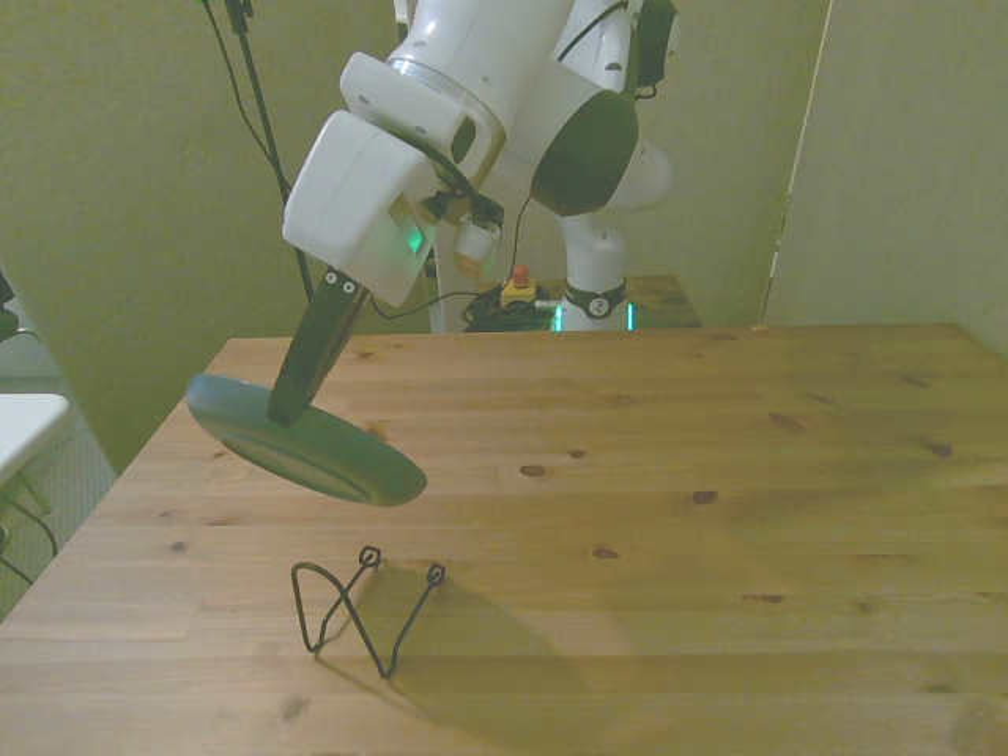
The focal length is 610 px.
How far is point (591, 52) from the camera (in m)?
0.561
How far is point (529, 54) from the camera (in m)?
0.367
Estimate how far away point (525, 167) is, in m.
0.455
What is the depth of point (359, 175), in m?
0.290
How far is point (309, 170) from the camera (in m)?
0.289
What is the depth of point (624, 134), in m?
0.441
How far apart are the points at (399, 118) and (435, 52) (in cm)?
6.7
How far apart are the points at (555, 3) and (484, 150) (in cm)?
9.8
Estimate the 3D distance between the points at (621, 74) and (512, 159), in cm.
14.0
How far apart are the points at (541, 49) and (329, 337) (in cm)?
21.8
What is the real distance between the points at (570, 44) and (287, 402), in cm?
43.2
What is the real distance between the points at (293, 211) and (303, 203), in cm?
0.6
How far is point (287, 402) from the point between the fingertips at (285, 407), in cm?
0.9
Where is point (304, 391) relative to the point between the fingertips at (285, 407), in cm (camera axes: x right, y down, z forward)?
1.5, -1.0, -1.0
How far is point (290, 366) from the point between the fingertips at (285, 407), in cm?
2.9
